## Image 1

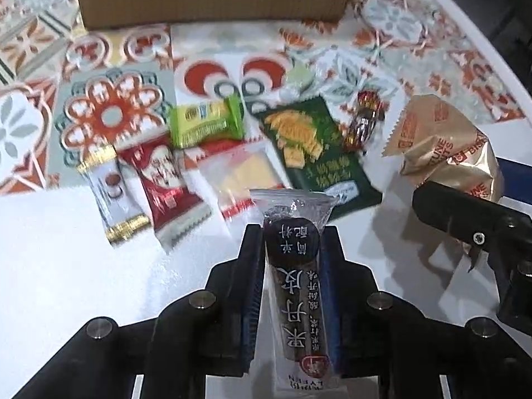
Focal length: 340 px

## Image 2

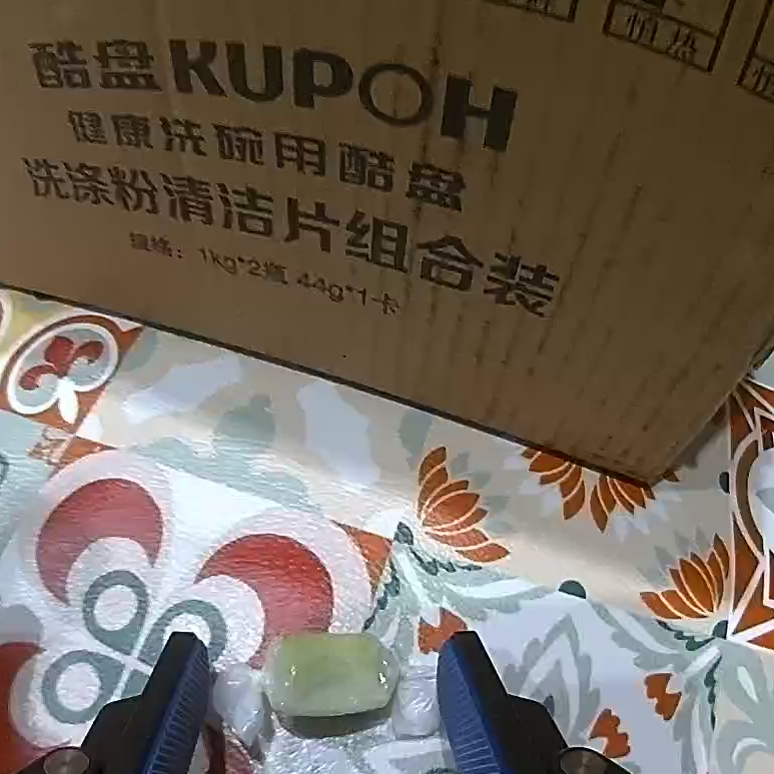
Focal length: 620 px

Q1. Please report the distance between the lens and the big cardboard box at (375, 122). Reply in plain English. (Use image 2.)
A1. Somewhere near 3.8 in.

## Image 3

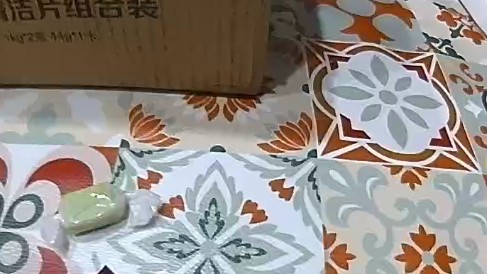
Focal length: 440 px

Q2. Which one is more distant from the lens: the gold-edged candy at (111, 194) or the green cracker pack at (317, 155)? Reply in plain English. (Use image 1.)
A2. It would be the green cracker pack.

